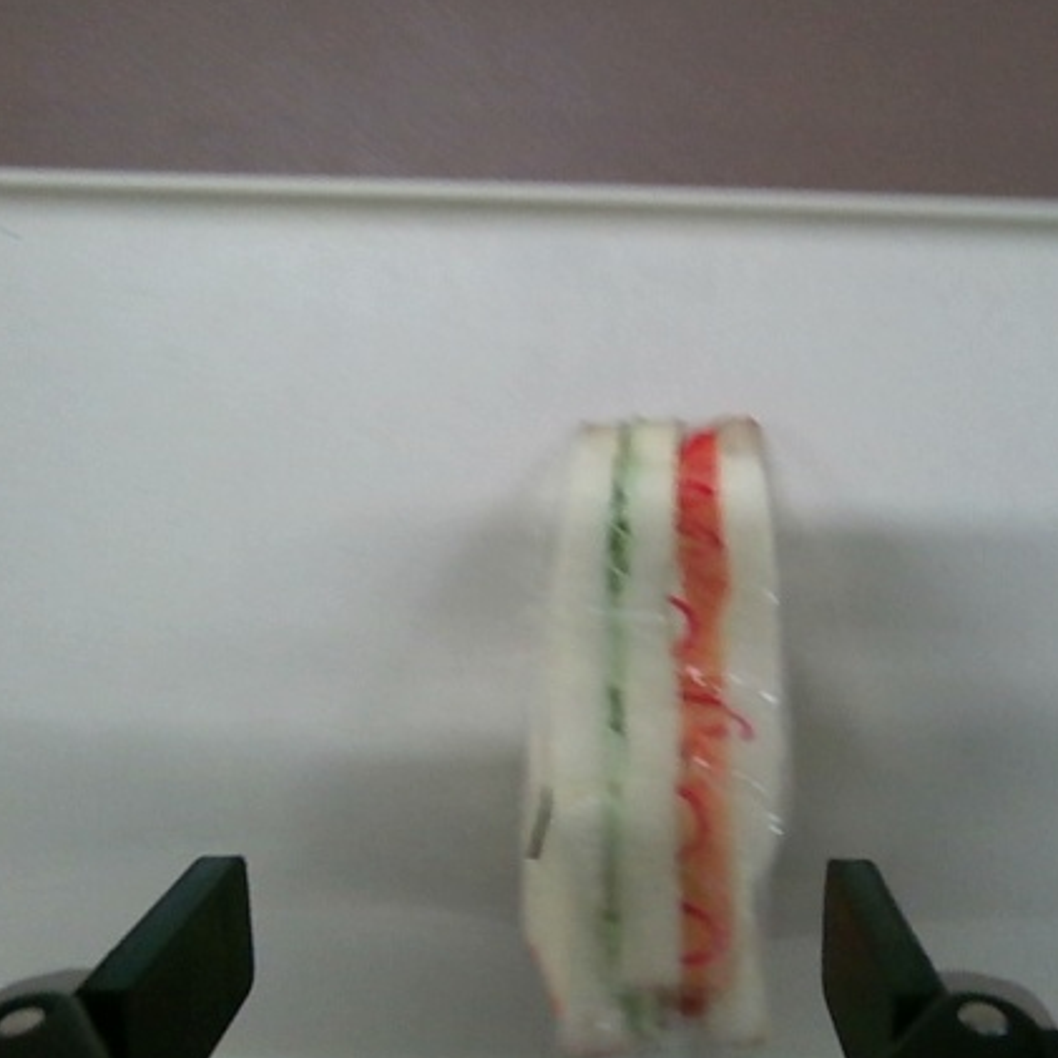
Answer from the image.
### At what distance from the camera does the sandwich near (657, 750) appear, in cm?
20.3 cm

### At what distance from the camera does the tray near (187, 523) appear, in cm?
26.1 cm

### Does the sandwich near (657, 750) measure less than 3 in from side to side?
yes

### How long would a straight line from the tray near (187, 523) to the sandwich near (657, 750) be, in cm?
14.5 cm

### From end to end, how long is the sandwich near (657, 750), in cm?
14.5 cm

